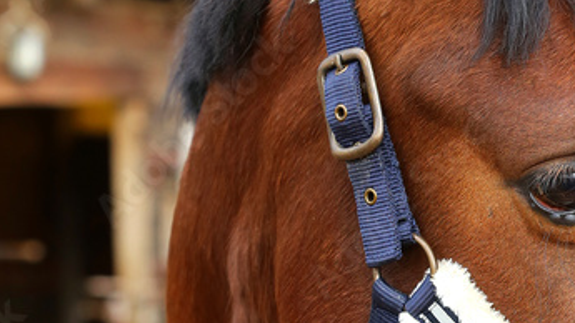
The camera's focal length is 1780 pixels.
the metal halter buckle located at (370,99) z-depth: 97.1 cm
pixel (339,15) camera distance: 99.6 cm
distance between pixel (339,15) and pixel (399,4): 3.5 cm
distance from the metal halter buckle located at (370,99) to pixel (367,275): 9.7 cm
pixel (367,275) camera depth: 98.2 cm
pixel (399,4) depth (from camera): 99.2 cm
